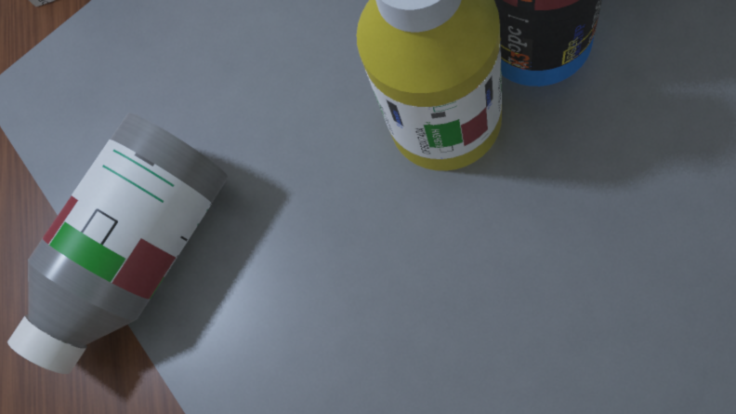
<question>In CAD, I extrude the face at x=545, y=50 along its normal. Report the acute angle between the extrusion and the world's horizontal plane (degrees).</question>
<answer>0 degrees</answer>
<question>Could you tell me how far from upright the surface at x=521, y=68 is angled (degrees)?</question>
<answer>1 degree</answer>
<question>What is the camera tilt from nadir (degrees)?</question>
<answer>22 degrees</answer>
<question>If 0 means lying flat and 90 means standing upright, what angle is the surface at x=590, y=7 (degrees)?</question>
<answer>90 degrees</answer>
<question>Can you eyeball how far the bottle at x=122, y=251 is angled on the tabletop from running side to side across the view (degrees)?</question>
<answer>59 degrees</answer>
